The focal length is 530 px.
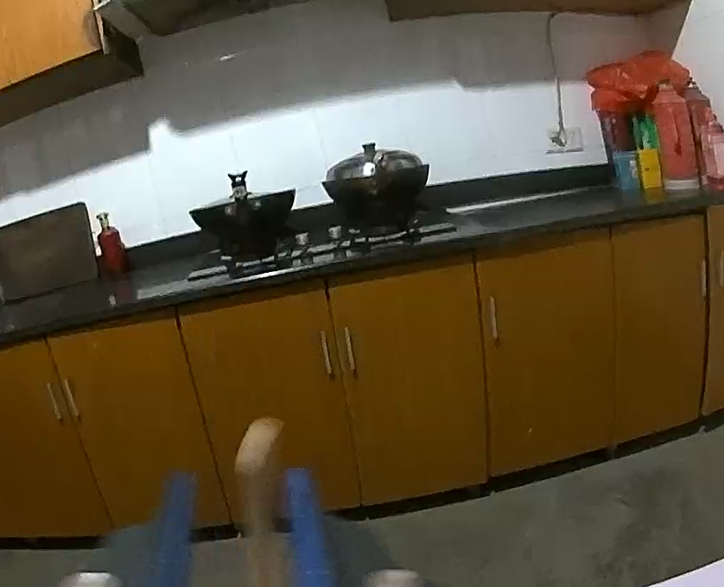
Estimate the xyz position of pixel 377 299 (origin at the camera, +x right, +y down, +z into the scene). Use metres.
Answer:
(0.040, 0.016, 1.344)

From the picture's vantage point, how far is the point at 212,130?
1.759m

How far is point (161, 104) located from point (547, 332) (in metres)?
1.462

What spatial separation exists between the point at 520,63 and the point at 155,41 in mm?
1333

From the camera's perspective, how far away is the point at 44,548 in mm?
1412

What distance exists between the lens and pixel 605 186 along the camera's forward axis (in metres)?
1.890

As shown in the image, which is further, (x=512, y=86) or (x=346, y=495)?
(x=512, y=86)

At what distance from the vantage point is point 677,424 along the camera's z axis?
5.057ft

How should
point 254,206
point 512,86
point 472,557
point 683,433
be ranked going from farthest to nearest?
point 512,86 > point 683,433 > point 254,206 > point 472,557

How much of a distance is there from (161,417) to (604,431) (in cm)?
132.4

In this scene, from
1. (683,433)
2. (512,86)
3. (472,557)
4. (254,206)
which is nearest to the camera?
(472,557)

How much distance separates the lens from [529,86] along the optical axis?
1.851 meters

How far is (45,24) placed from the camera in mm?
1268

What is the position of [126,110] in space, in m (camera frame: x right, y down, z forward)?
(-0.810, -0.685, 1.709)

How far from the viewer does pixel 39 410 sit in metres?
1.295

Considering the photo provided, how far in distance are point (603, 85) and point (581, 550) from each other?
1.579m

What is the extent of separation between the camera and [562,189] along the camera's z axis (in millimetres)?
1917

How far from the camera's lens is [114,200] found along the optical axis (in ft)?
5.777

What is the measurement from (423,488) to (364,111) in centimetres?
124.7

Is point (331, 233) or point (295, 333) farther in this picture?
point (331, 233)

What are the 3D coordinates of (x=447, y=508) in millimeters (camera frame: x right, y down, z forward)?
(274, 623, 1488)

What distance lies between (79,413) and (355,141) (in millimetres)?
1268
